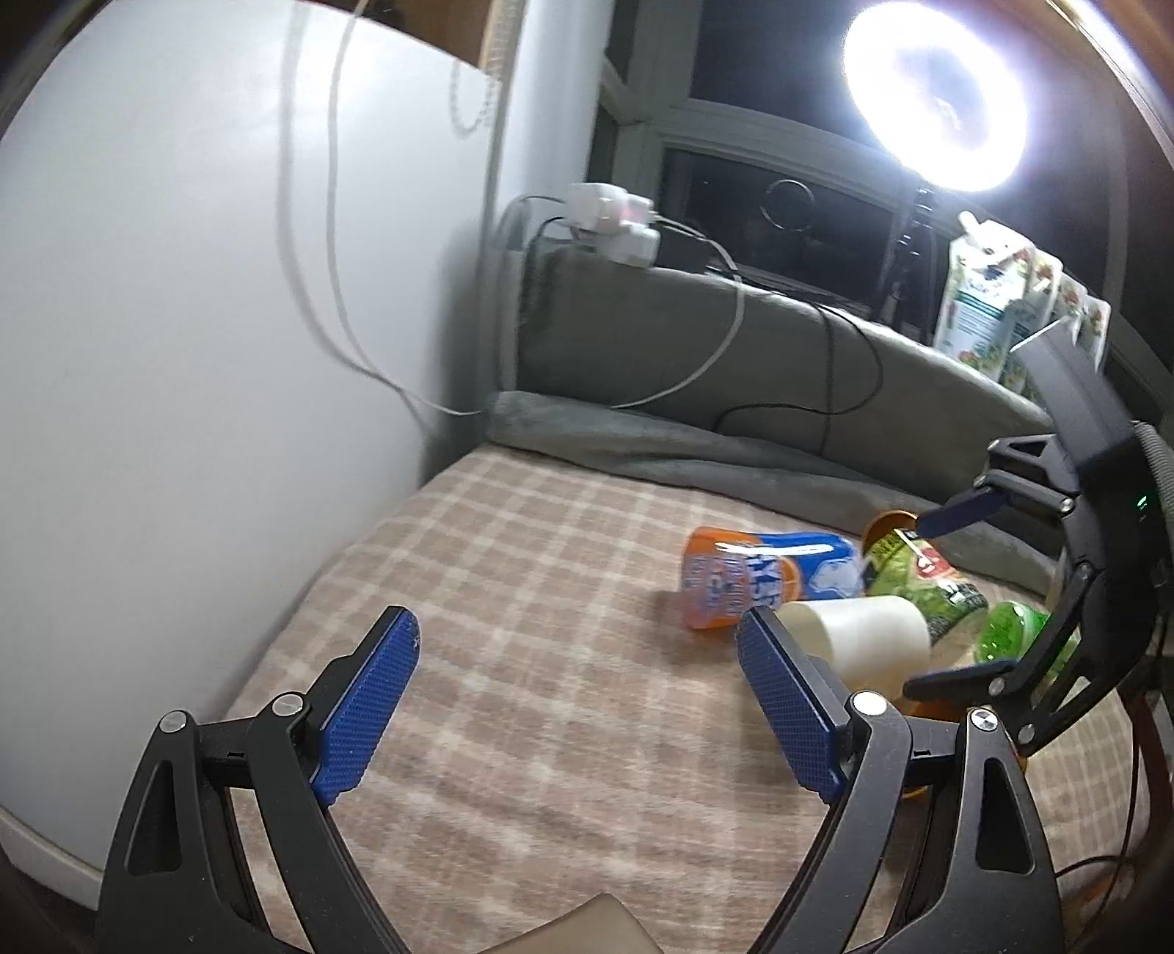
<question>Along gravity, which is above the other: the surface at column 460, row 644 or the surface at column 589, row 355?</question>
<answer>The surface at column 589, row 355.</answer>
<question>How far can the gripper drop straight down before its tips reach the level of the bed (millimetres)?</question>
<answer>117 millimeters.</answer>
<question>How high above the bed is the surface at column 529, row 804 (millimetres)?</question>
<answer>0 millimeters.</answer>
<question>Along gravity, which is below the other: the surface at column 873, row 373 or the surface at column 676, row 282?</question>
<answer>The surface at column 873, row 373.</answer>
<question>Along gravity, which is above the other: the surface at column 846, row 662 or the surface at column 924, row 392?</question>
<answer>The surface at column 924, row 392.</answer>
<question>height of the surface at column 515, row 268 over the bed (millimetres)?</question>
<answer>173 millimeters.</answer>
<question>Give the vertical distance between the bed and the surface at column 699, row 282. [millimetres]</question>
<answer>189 millimeters.</answer>
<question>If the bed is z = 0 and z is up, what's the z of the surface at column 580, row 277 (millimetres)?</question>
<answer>171 millimeters.</answer>
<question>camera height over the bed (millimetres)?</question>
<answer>215 millimeters.</answer>
